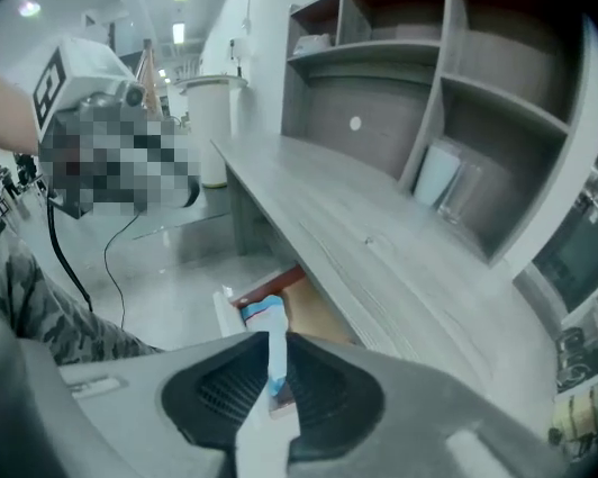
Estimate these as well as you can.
Query: Between the point at (380,297) and the point at (365,287), how far is it? Give it in meters.
Result: 0.018
Query: Between the point at (317,160) and the point at (152,280), how far is it? Give it in meters.
Result: 1.124
Query: Between the point at (374,191) and the point at (314,167), how far is it? Give it in meters.
Result: 0.164
Query: Camera-to-point at (317,160) range? Give it in meters.
Result: 0.475
Query: Tell me which of the point at (346,300) and the point at (374,191) sits nearer to the lens.
Result: point at (346,300)
Query: what depth is the point at (314,167) at
Give it in meters.
Result: 0.421
Query: Say whether the point at (365,287) is located less than 0.4 m from the camera that shot this.
Result: Yes.
